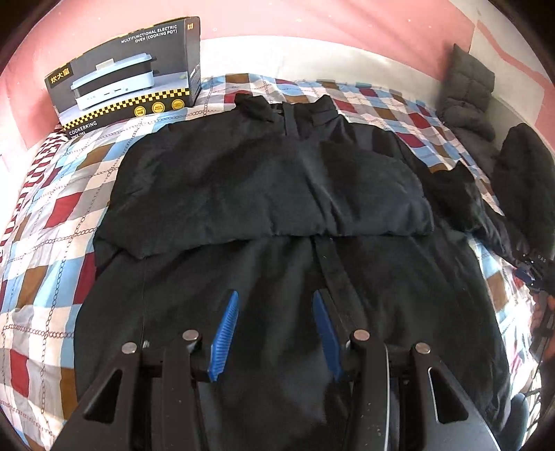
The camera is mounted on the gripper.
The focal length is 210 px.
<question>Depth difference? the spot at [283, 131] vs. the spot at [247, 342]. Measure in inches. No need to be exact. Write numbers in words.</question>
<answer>Six inches.</answer>
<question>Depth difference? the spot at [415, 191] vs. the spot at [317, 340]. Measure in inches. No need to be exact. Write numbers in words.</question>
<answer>Three inches.</answer>
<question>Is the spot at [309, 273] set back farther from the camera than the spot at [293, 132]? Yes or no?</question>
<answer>No.</answer>
